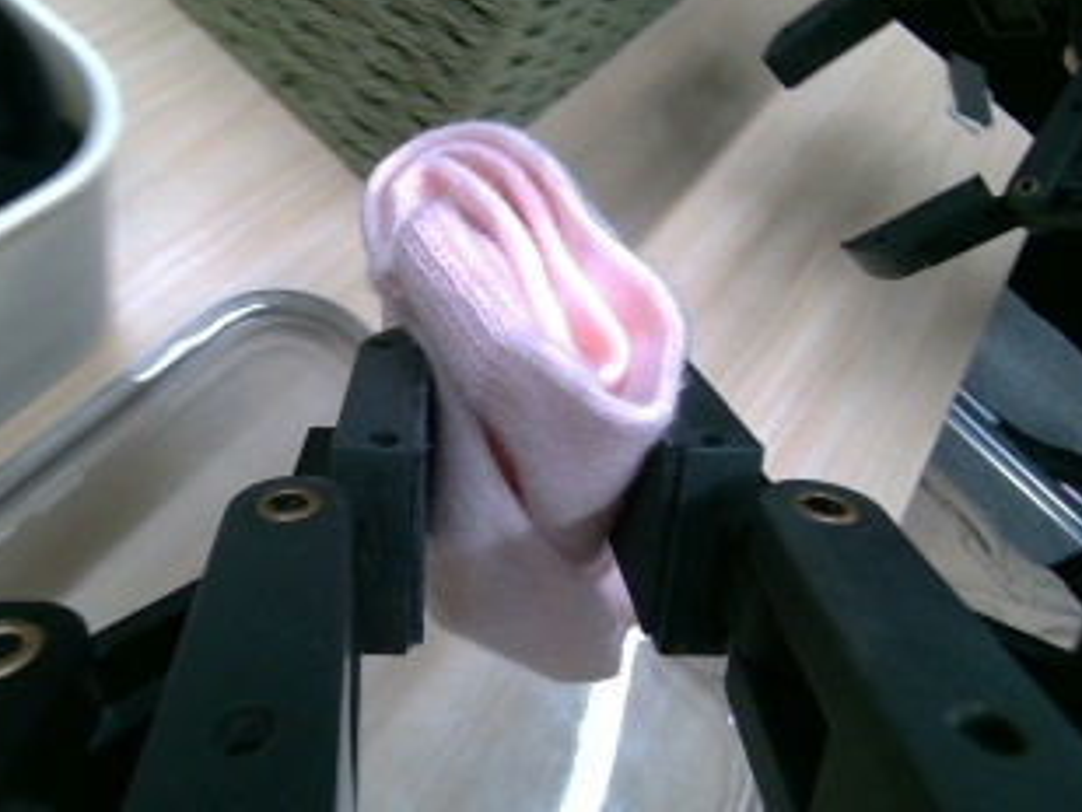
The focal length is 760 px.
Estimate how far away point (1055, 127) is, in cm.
20.5
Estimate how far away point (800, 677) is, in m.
0.070
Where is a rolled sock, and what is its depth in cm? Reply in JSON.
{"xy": [526, 383], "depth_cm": 8.4}
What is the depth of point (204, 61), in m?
0.248
